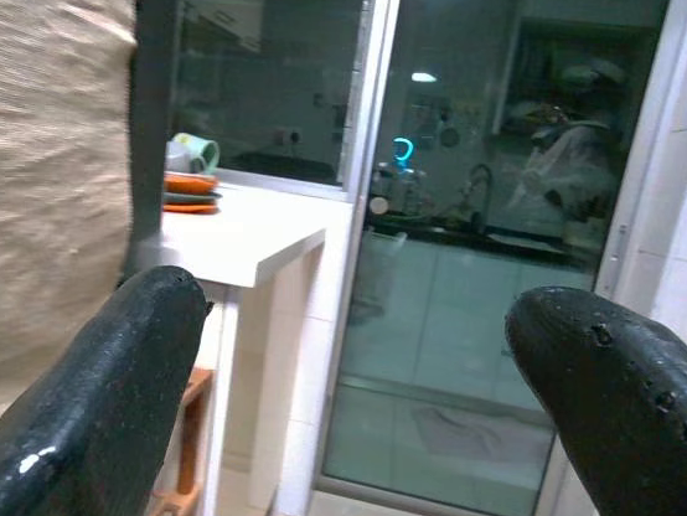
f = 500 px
<question>How far back from the lens is point 523,356?
1: 3.4 centimeters
2: 9.5 centimeters
3: 2.0 centimeters
4: 5.7 centimeters</question>
<answer>2</answer>
<question>Need depth of point 339,338 from the camera.
1: 163.3 centimeters
2: 328.2 centimeters
3: 231.5 centimeters
4: 115.2 centimeters</question>
<answer>4</answer>
<question>Kindly provide the distance between point 82,163 and point 144,465.
1: 57.0 centimeters
2: 33.2 centimeters</question>
<answer>2</answer>
<question>What's the camera depth reading for point 82,163?
1: 34.8 centimeters
2: 115.9 centimeters
3: 63.5 centimeters</question>
<answer>1</answer>
<question>Any idea how far point 523,356 is from point 306,455?
1: 71.5 centimeters
2: 45.4 centimeters
3: 112.6 centimeters
4: 28.8 centimeters</question>
<answer>3</answer>
<question>3.4 centimeters: is point 639,490 farther than that from the camera?
1: Yes
2: No</question>
<answer>1</answer>
<question>Checking: how far is point 144,465 from my camera right now?
1: 10.2 centimeters
2: 7.0 centimeters</question>
<answer>2</answer>
